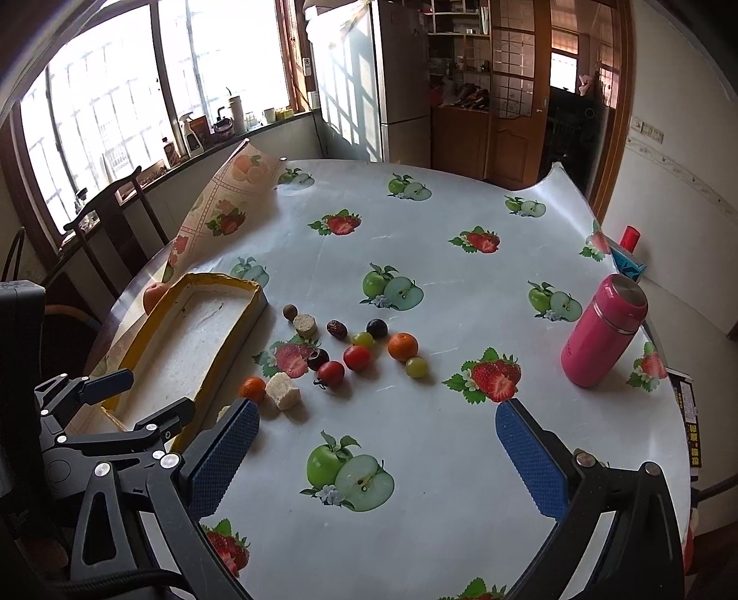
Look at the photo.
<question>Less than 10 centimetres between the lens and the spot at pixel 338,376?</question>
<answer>No</answer>
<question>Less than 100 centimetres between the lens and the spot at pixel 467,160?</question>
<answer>No</answer>
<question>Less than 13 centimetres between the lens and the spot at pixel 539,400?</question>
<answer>No</answer>
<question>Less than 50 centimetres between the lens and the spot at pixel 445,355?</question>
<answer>Yes</answer>
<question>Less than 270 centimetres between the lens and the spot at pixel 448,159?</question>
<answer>Yes</answer>
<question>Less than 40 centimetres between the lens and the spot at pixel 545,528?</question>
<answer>Yes</answer>
